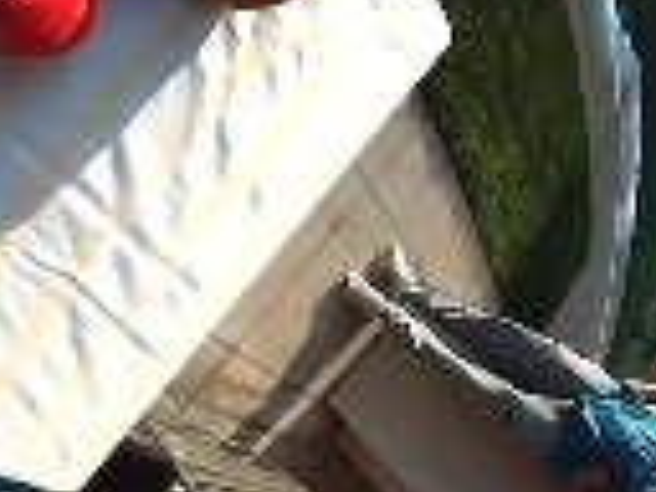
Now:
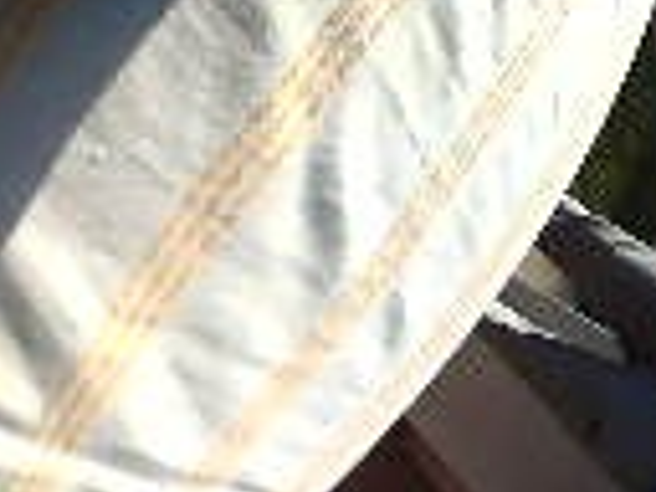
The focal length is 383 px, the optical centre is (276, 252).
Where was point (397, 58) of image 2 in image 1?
[245, 92]
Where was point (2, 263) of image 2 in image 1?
[114, 140]
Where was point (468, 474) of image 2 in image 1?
[389, 462]
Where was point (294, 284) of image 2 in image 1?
[205, 168]
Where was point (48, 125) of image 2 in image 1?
[137, 102]
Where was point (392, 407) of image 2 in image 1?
[255, 253]
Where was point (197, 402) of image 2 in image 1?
[165, 212]
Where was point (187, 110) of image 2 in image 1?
[175, 104]
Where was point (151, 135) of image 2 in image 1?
[164, 110]
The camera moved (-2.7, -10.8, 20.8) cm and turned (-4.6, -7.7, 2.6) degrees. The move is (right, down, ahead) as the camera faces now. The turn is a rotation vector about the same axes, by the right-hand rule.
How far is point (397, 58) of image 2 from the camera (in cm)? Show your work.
In image 1: (245, 92)
Lens distortion: too large to triangulate
Depth by eye ≈ 10.3 cm
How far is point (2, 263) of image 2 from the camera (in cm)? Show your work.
In image 1: (114, 140)
Lens distortion: too large to triangulate
Depth by eye ≈ 8.0 cm
